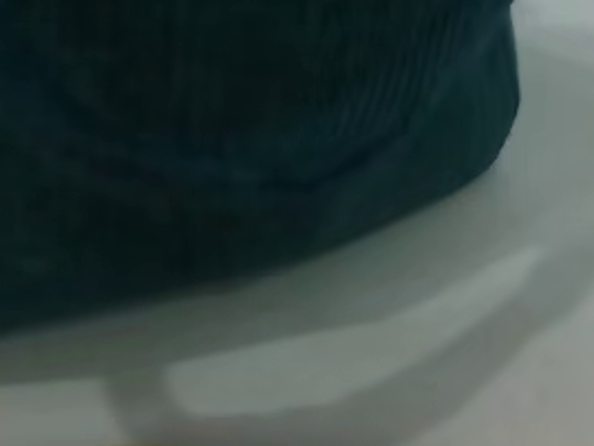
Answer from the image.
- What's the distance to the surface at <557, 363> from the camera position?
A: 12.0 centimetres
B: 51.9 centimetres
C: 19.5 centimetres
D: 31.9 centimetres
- D
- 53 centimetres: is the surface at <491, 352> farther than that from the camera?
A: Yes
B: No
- B
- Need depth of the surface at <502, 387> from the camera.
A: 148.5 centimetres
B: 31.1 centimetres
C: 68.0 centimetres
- B
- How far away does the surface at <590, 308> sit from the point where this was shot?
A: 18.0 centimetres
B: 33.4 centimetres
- B
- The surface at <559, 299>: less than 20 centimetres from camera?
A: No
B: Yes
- A
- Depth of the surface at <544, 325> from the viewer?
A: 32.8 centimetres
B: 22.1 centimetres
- A
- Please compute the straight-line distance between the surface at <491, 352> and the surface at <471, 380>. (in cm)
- 1.1 centimetres
